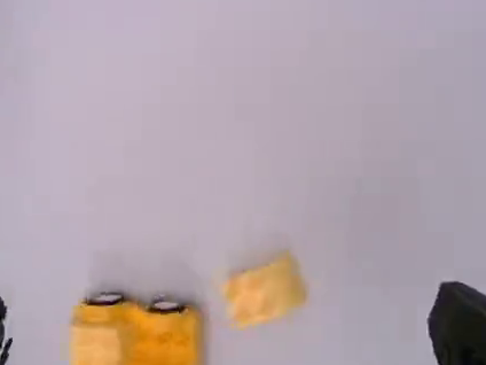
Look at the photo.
In the image from the wrist camera, what shift lines the gripper up on the car in cm? Round it. -> 6 cm to the left, 18 cm down
In this image, how far are the gripper's fingertips from the block in cm? Round it. -> ~20 cm
depth of the car
Use cm. Round it. -> ~30 cm
